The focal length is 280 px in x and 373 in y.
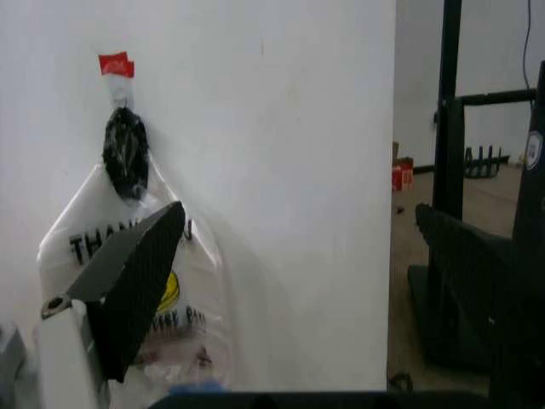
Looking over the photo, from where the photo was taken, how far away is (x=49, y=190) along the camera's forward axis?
0.52 meters

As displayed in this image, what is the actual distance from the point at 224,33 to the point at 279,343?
1.594 feet

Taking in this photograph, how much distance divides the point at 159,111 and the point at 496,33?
2938 mm

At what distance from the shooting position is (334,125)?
0.54 metres

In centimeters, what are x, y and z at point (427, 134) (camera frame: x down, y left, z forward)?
(-51.4, -147.3, 257.3)

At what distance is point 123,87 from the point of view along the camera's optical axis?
49.6cm

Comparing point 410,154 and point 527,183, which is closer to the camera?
point 527,183

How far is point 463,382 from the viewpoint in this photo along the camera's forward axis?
77.5 cm

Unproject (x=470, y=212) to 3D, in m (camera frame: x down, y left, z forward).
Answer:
(0.026, -1.344, 1.834)

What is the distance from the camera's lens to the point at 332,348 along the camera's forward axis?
24.53 inches

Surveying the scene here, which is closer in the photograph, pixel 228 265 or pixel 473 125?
pixel 228 265

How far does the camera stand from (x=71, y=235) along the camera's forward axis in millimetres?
482

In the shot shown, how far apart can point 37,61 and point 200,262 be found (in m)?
0.39

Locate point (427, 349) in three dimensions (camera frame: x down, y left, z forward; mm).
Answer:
(328, -483, 842)

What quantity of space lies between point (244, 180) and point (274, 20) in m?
0.23

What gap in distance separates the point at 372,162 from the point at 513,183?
2.39 meters

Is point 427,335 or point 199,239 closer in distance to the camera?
point 199,239

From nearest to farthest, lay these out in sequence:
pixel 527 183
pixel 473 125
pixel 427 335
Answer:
pixel 527 183 → pixel 427 335 → pixel 473 125

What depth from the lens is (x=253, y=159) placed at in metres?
0.54

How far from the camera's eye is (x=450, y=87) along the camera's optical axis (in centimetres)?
90.6

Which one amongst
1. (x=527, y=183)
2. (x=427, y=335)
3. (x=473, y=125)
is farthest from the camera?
(x=473, y=125)

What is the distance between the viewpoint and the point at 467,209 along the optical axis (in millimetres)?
1875

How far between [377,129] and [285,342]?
15.38 inches
